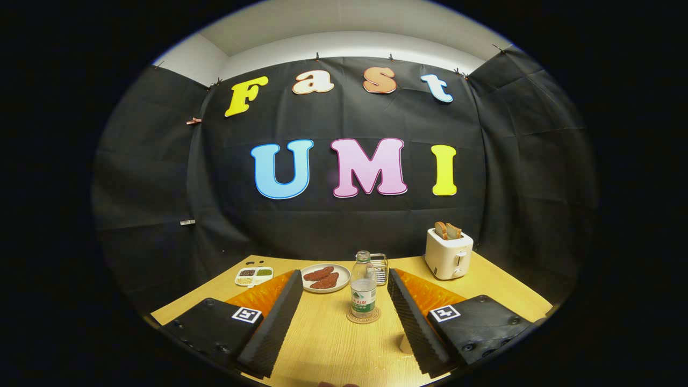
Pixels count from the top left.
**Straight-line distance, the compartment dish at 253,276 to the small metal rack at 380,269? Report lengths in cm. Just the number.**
49.3

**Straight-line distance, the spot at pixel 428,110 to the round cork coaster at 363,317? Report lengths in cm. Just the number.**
109.0

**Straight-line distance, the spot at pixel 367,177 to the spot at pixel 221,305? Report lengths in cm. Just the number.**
75.4

